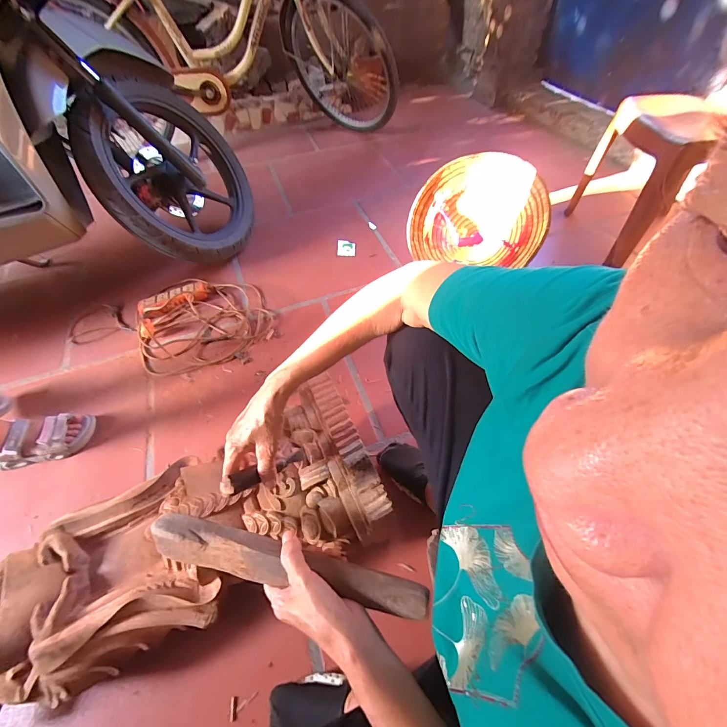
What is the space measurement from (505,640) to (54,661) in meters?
0.591

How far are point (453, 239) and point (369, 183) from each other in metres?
0.536

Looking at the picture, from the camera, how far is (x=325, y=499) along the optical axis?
0.532 meters

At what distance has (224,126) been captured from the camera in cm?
164.4

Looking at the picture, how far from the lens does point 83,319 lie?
103.2 centimetres

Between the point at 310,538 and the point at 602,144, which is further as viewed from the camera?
the point at 602,144

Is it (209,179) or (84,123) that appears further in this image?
(209,179)

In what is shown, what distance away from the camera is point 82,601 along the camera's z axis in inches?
20.00

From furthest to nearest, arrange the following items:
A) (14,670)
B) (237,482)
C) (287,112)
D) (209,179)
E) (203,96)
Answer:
(287,112), (209,179), (203,96), (14,670), (237,482)

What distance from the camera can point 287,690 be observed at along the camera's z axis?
0.527 meters

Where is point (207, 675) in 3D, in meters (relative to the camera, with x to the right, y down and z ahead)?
(-0.257, 0.514, 0.570)

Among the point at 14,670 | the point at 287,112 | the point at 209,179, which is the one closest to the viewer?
the point at 14,670

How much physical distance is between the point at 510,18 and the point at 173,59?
178.8cm

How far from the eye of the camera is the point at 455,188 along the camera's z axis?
1.126 metres

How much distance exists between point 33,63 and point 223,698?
131.5 cm

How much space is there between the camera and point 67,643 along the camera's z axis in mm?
469

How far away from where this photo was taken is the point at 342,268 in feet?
3.749

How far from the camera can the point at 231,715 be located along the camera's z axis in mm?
534

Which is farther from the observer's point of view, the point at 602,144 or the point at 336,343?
the point at 602,144

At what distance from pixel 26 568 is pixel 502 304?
734 millimetres

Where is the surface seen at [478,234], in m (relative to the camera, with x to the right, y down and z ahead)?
(0.391, -0.441, 1.184)

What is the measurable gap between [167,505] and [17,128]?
825mm

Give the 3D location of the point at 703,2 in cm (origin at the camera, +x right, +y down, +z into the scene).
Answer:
(138.5, -146.8, 141.1)
